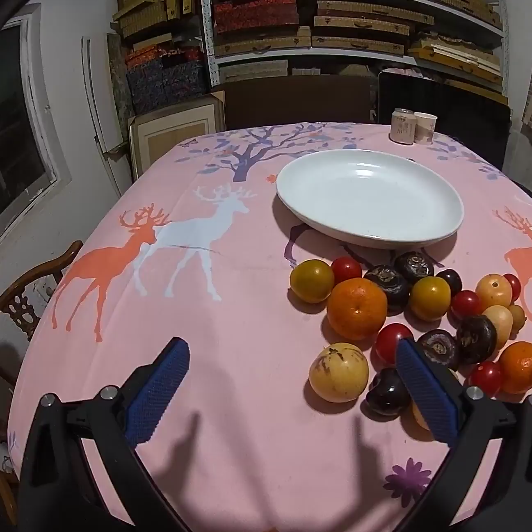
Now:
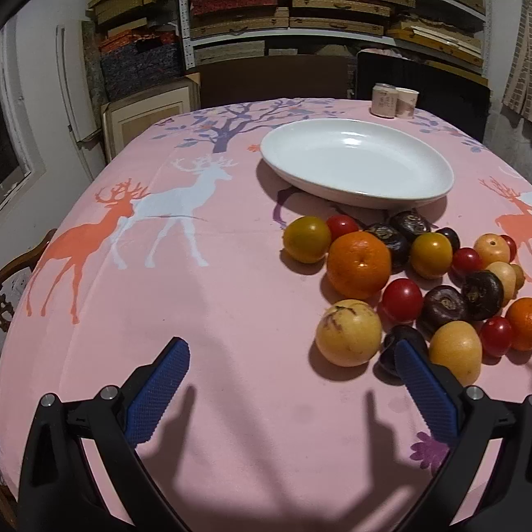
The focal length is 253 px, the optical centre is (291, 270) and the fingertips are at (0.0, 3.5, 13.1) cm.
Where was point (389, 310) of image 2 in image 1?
[380, 353]
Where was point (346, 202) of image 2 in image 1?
[354, 242]
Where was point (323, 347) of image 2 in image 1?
[314, 385]
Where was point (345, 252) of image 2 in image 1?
[343, 298]
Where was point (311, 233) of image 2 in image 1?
[314, 277]
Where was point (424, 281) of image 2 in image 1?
[422, 323]
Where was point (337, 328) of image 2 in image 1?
[325, 371]
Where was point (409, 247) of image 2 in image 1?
[409, 290]
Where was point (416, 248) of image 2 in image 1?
[415, 292]
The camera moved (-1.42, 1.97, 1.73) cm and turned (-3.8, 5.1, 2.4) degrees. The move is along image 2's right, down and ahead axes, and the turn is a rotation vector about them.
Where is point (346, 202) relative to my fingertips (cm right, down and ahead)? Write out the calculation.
Match in image 1: (354, 242)
Lens distortion: too large to triangulate
Depth by eye ≈ 23.3 cm
Right of the camera ≈ 5.3 cm
Down from the camera ≈ -6.5 cm
From the fingertips = (right, down, depth) - fingertips = (5.3, -6.5, 23.3) - (0.0, 3.5, 13.1) = (5.3, -10.0, 10.2) cm
Would the fingertips close on that exact spot? no
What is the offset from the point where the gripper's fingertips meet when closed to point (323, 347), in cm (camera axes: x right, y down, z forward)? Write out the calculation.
Match in image 1: (314, 385)
Lens distortion: small
Without the rotation = (314, 385) rotated by (3.8, -5.1, -2.4) degrees = (295, 364)
Parallax in x = 295 - 323 = -28 px
Pixels from centre = 295 - 291 = 4 px
Depth = (focal length · move right - pixels from centre · move ahead) / parallax = (253 · (-1.42) - 4 · 1.73) / (-28) = (-359.26 - 6.92) / (-28) = -366.18 / (-28) = 13.1 cm
Right of the camera ≈ 1.7 cm
Down from the camera ≈ 4.2 cm
From the fingertips = (right, down, depth) - fingertips = (1.7, 4.2, 13.1) - (0.0, 3.5, 13.1) = (1.7, 0.7, 0.0) cm
Would the fingertips close on that exact spot? yes
